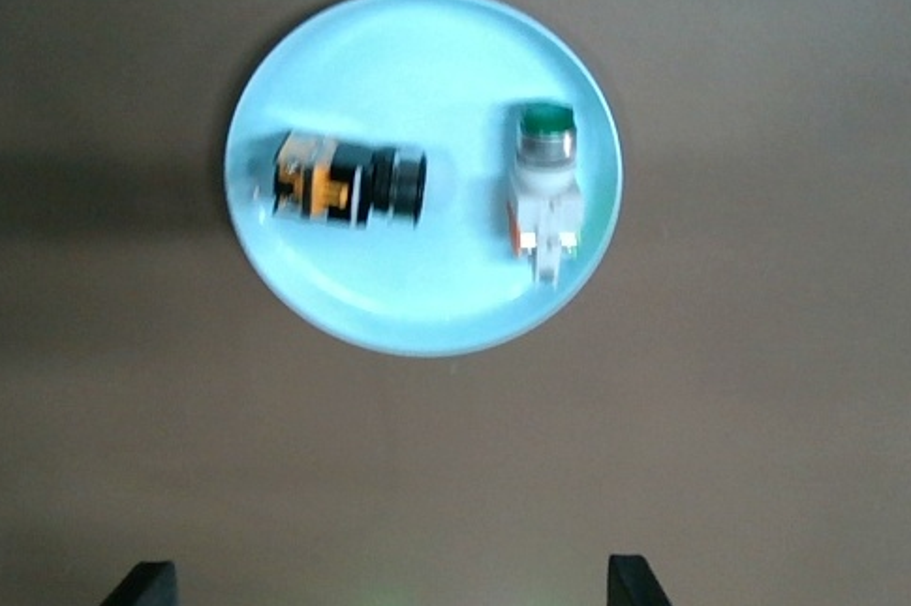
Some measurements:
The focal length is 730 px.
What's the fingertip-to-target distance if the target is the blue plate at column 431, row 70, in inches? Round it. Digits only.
9
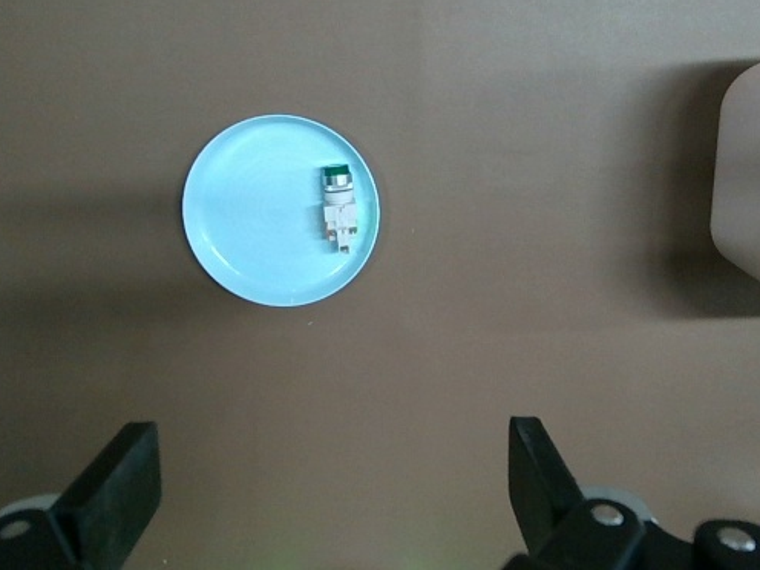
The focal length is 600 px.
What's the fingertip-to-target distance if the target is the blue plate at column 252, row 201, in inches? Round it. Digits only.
17
